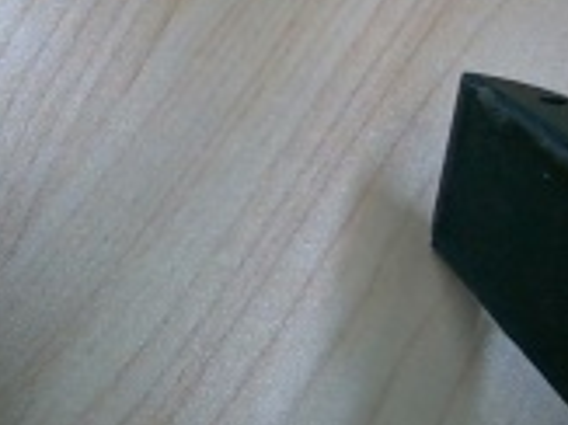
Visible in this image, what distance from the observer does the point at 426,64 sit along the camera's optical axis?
120mm

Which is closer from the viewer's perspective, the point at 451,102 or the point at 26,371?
the point at 26,371

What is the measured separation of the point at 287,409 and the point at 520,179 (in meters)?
0.039

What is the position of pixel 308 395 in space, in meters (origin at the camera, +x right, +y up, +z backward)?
(0.002, -0.022, -0.099)

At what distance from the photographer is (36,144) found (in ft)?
0.333

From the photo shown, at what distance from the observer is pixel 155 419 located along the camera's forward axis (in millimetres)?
94

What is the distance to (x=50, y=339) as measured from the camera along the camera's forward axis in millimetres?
94

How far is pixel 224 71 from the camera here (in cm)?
11.2

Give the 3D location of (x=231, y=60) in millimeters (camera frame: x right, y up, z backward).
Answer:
(-8, 23, -113)

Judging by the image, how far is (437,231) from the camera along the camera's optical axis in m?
0.109

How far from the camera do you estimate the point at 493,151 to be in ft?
0.284

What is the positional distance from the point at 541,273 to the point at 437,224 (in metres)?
0.028

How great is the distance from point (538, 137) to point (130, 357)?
5.3 centimetres

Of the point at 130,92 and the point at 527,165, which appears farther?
the point at 130,92

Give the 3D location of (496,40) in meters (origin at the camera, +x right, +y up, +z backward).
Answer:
(0.031, 0.027, -0.124)

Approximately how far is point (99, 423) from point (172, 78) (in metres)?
0.049

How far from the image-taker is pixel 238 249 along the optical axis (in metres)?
0.103

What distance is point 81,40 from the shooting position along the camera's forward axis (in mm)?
109

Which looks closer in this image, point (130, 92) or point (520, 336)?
point (520, 336)

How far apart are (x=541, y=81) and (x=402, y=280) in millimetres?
40
